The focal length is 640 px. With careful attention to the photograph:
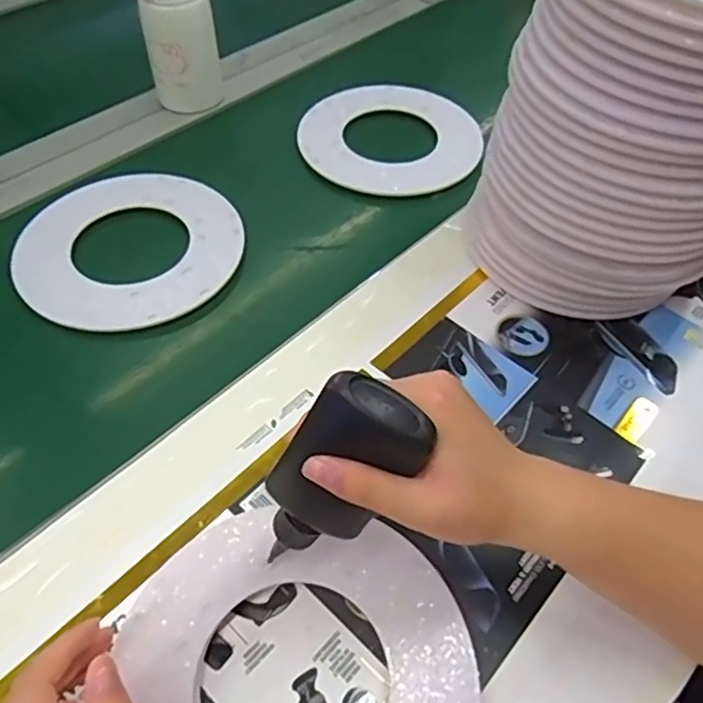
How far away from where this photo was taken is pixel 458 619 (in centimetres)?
37.3

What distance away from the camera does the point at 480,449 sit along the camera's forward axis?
1.002 feet

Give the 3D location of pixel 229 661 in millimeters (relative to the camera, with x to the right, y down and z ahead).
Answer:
(-69, 176, 373)

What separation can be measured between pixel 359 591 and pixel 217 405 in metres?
0.170

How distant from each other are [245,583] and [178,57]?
533mm

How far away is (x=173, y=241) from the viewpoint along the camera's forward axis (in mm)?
580

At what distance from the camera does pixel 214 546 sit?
39.1 centimetres

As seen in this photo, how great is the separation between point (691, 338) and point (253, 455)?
0.358 meters

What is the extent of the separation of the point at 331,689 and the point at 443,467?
0.160 meters

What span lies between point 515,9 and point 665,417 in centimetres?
52.8

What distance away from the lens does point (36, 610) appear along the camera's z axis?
385mm

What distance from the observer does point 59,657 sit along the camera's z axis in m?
0.298

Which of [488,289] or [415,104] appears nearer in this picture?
[488,289]

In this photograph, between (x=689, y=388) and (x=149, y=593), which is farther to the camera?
(x=689, y=388)

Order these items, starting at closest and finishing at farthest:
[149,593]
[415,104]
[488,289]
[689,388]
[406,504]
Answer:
[406,504], [149,593], [689,388], [488,289], [415,104]

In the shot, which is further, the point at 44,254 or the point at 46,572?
the point at 44,254

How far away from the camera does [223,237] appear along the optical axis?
0.580m

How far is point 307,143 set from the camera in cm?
67.3

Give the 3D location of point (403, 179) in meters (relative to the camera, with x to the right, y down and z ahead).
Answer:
(0.052, -0.171, 0.632)

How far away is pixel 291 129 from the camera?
68.6 centimetres

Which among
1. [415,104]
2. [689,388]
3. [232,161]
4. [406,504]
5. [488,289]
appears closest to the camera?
[406,504]

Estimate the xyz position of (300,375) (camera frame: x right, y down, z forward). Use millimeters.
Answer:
(-39, 18, 490)

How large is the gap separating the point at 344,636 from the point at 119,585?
0.451ft
